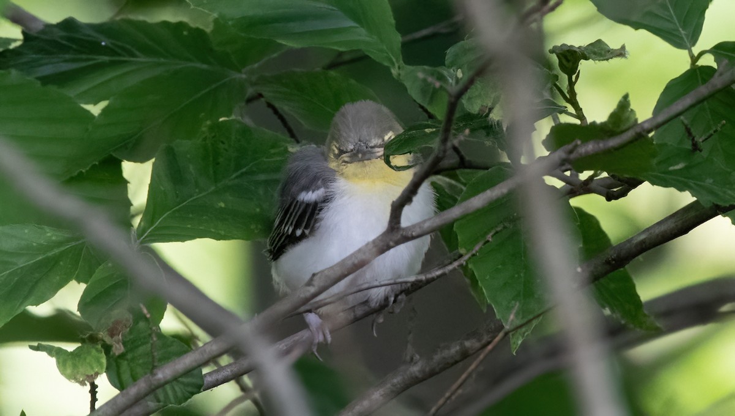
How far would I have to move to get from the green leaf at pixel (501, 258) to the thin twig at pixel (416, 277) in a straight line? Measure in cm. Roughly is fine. 3 centimetres
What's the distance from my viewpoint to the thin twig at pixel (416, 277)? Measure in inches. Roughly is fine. 16 inches
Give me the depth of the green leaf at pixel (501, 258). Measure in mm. 404 millimetres
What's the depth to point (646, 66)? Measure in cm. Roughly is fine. 59 centimetres
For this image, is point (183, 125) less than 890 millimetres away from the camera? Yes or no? yes
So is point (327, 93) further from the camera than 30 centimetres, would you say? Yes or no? yes
